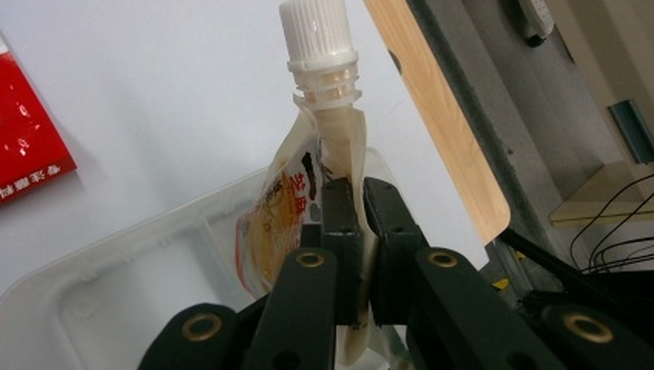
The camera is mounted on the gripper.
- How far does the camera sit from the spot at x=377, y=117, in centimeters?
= 35.1
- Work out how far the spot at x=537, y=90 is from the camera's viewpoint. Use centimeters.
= 150.9
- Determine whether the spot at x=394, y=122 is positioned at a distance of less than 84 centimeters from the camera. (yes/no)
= yes
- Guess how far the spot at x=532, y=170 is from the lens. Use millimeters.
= 1384
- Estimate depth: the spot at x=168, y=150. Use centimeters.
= 26.2
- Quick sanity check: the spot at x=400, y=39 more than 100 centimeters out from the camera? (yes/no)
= no
